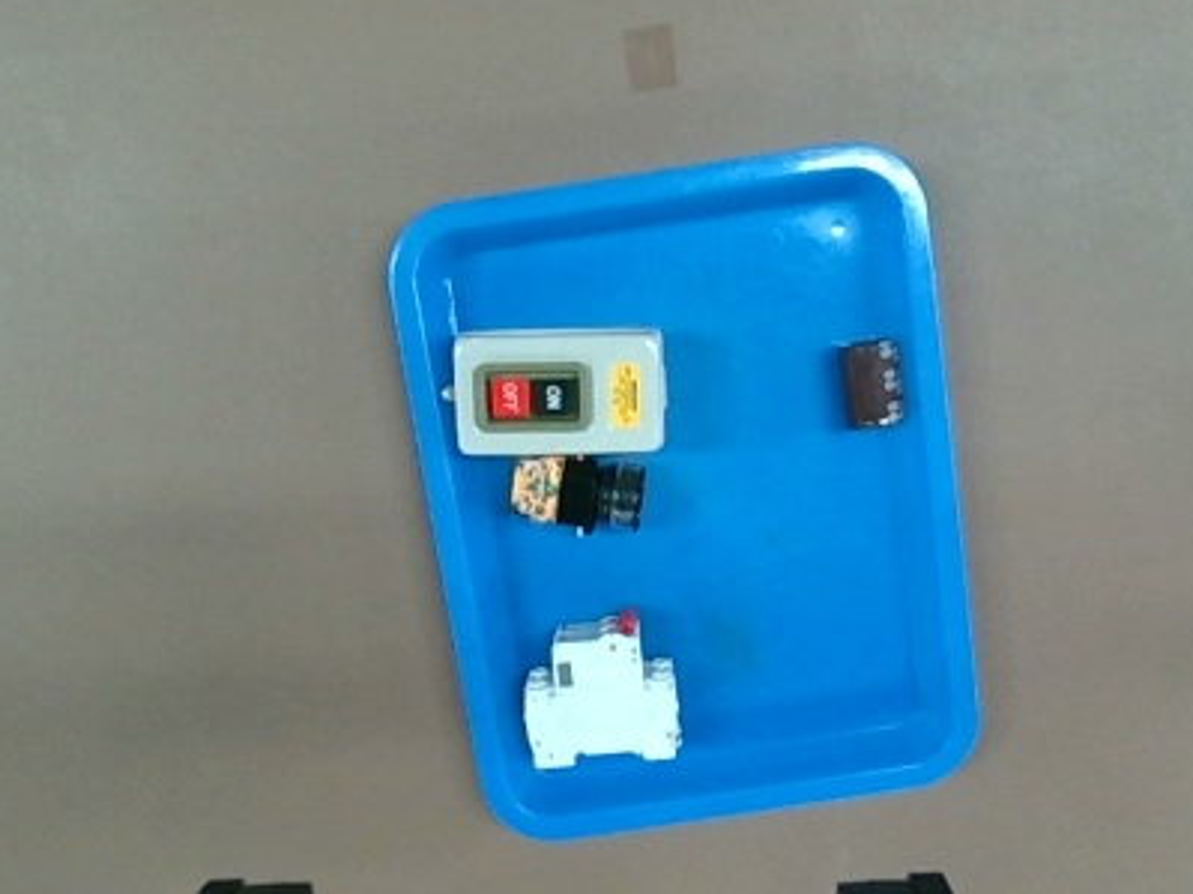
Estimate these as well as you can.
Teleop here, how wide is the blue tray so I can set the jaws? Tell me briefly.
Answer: Probably around 10.3 inches.
